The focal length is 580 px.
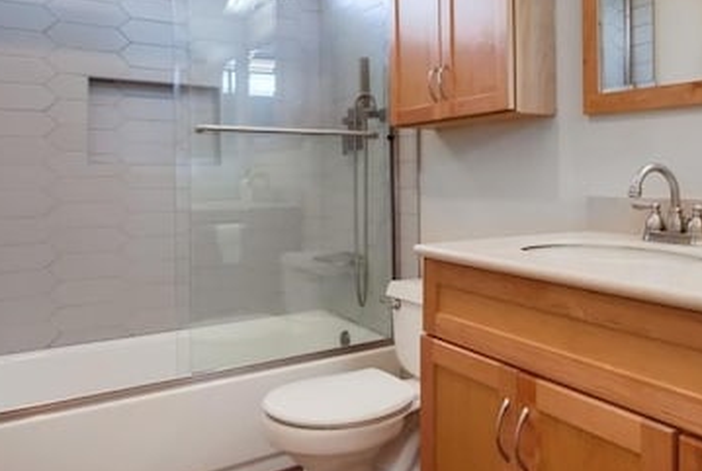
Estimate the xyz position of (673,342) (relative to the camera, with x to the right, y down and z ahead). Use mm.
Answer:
(480, 160, 817)

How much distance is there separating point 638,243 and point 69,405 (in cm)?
177

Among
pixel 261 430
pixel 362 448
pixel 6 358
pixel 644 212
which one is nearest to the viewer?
pixel 644 212

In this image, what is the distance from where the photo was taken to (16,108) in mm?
2720

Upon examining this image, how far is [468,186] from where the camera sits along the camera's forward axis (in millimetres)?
2077

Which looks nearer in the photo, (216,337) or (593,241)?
(593,241)

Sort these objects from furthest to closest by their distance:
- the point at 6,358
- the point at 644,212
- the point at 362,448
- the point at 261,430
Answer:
1. the point at 6,358
2. the point at 261,430
3. the point at 362,448
4. the point at 644,212

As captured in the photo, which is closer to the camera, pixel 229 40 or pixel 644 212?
pixel 644 212

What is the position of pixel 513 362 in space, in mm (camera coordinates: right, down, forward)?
(326, 251, 1143)

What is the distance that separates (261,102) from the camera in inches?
99.7

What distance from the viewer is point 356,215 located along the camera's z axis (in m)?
2.64

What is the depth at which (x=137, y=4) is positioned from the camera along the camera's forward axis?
287cm

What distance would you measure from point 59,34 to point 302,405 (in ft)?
6.70

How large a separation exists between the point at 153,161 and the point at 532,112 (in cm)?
199

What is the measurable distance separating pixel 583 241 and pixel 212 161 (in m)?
1.57

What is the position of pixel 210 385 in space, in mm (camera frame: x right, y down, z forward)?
(-473, 519, 2194)

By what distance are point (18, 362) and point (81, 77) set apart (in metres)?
1.25

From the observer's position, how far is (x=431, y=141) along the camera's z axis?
2.27m

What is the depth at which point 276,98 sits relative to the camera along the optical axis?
8.39 feet

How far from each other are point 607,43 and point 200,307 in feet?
5.94

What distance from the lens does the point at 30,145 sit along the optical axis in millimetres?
2756

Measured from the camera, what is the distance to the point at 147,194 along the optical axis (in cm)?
298
